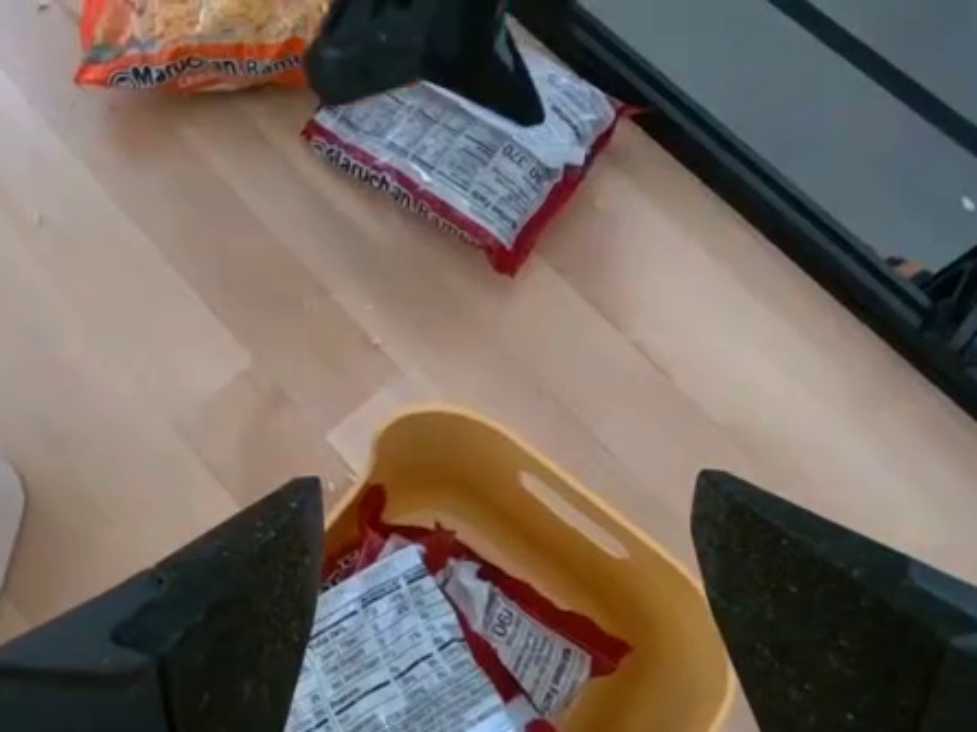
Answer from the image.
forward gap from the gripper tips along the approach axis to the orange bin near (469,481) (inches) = 6
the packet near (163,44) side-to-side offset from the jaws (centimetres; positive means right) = -14
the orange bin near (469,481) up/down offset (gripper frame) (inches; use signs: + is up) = -3
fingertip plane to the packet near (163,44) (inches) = 11
